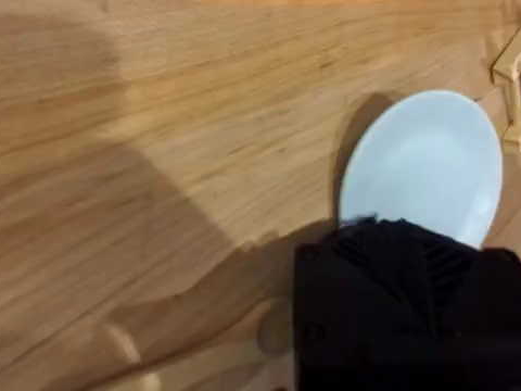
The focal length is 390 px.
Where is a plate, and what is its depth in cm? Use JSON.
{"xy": [423, 169], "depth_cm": 18.9}
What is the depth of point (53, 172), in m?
0.11
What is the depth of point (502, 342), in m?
0.09
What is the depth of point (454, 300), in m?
0.11
